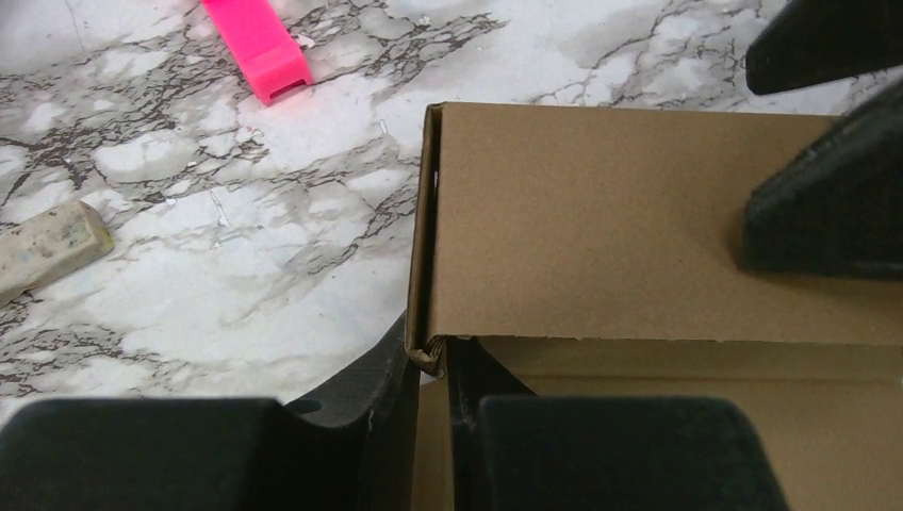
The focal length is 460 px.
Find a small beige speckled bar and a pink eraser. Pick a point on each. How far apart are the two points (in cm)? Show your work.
Small beige speckled bar: at (61, 240), depth ≈ 16.3 cm
Pink eraser: at (264, 48), depth ≈ 18.9 cm
Difference in the image plane ≈ 10.2 cm
Depth difference = 18.9 - 16.3 = 2.6 cm
Total distance = √(difference in the image plane² + depth difference²) = √(10.2² + 2.6²) = 10.5 cm
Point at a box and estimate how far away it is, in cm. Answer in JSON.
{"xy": [581, 202], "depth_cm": 8.6}
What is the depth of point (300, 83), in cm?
19.8
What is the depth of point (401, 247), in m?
0.180
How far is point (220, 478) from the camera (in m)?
0.031
